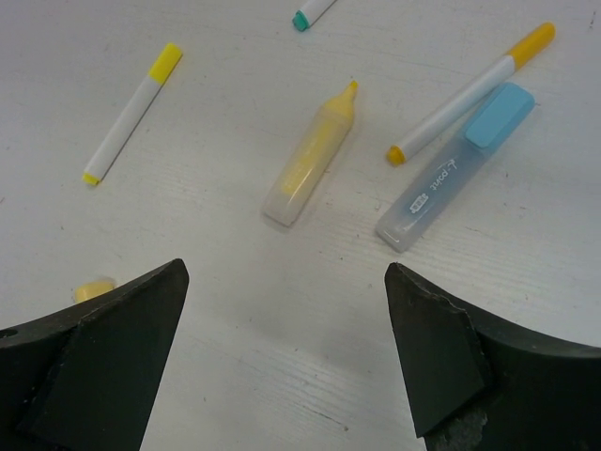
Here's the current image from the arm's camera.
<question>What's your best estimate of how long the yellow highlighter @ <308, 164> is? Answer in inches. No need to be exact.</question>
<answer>The longest measurement of the yellow highlighter @ <308, 164> is around 4 in.</answer>
